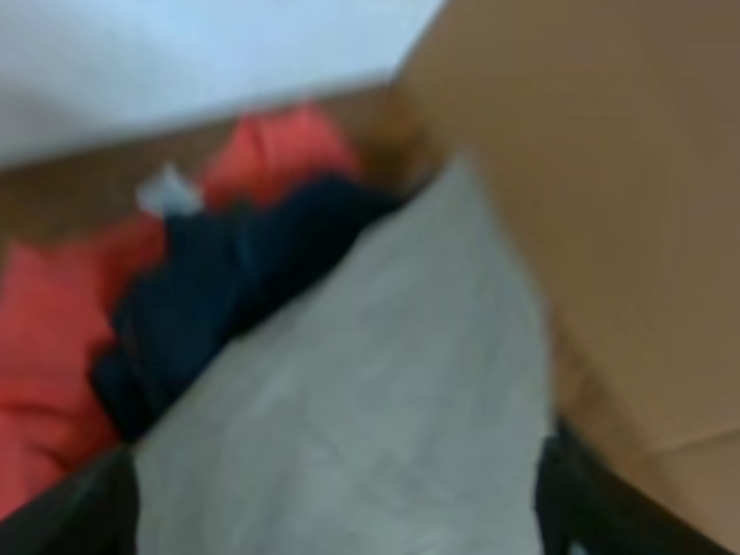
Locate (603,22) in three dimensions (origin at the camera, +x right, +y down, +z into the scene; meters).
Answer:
(0.163, -0.178, 0.421)

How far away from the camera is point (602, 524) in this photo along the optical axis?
7.5cm

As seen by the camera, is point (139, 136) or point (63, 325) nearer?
point (63, 325)

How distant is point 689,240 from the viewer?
0.431 metres

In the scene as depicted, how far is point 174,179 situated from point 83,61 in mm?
105

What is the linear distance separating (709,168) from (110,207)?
1.312 feet

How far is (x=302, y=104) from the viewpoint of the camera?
50.2 centimetres

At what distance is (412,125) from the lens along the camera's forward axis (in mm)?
564

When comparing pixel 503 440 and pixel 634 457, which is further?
pixel 634 457

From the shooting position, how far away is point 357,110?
21.17 inches

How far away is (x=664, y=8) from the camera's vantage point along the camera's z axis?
1.281 ft

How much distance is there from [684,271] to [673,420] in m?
0.133

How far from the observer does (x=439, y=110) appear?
0.553m

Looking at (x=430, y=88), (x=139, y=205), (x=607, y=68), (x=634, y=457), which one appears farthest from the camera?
(x=430, y=88)

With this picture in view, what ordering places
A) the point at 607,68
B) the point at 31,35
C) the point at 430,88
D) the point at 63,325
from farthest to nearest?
the point at 430,88
the point at 607,68
the point at 63,325
the point at 31,35

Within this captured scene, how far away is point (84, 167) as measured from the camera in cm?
38.9

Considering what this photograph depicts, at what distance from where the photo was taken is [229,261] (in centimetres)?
33.5

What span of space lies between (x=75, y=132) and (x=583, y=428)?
0.443 metres

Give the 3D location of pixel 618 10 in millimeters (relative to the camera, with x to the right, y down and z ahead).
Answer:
(169, -182, 411)

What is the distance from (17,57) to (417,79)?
1.164ft

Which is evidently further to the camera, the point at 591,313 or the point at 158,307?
the point at 591,313

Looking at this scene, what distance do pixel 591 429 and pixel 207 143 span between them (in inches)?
15.08

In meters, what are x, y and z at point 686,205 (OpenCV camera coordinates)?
(0.219, -0.050, 0.424)
